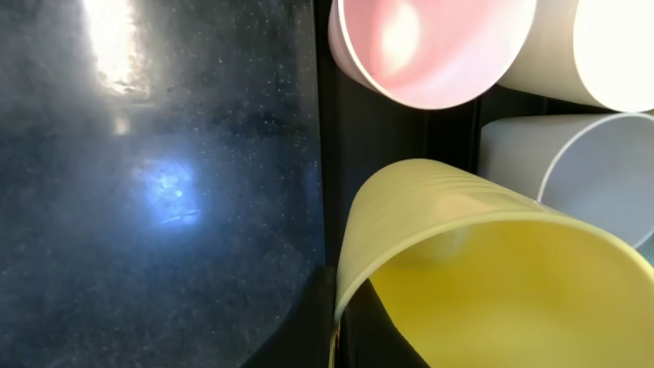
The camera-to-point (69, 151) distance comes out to 7.3 inches.
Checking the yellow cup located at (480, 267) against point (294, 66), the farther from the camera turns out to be point (294, 66).
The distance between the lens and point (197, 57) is 7.3 inches.
